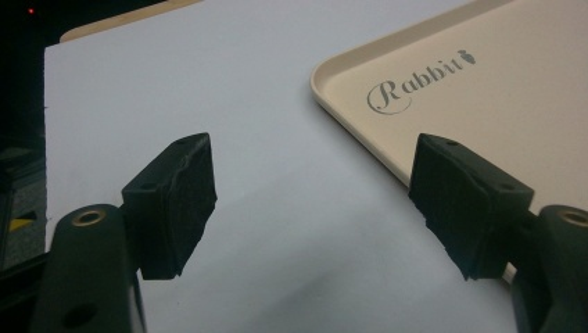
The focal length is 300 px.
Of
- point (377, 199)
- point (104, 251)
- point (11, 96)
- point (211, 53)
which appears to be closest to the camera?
point (104, 251)

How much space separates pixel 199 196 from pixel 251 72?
18.0cm

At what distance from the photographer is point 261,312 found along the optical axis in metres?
0.130

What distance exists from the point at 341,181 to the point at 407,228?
0.043 meters

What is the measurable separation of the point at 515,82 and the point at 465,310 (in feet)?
0.541

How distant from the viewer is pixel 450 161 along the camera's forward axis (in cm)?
8.7

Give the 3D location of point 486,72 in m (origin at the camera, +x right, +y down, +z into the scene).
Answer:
(0.138, -0.068, 0.216)

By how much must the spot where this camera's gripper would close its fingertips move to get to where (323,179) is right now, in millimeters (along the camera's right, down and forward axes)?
(12, 12, 65)

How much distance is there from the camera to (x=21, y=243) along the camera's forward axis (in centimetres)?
98.0

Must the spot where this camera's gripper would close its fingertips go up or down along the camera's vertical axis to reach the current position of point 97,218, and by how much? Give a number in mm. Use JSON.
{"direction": "down", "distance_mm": 17}

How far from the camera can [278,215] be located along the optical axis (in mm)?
160

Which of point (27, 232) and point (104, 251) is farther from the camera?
point (27, 232)

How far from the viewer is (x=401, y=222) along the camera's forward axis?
5.97 inches

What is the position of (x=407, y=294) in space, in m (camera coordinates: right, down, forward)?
(0.049, 0.056, 0.130)

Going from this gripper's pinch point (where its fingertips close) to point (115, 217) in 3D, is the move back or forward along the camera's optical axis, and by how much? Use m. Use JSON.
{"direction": "back", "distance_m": 0.036}

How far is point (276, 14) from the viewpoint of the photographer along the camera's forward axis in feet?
1.032

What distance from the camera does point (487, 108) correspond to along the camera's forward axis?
0.632 ft

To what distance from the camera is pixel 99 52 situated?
0.297m

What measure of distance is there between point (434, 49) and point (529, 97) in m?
0.078

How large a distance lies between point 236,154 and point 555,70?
230 millimetres

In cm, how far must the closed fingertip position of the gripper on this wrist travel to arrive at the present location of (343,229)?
6.1

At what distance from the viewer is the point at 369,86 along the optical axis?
0.217 meters

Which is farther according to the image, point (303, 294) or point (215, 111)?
point (215, 111)

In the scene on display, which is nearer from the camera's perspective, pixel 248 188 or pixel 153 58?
pixel 248 188

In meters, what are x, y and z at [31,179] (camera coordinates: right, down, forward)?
(-1.021, 0.050, 1.159)

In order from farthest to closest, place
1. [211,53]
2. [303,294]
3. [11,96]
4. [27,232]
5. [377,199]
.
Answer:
1. [11,96]
2. [27,232]
3. [211,53]
4. [377,199]
5. [303,294]
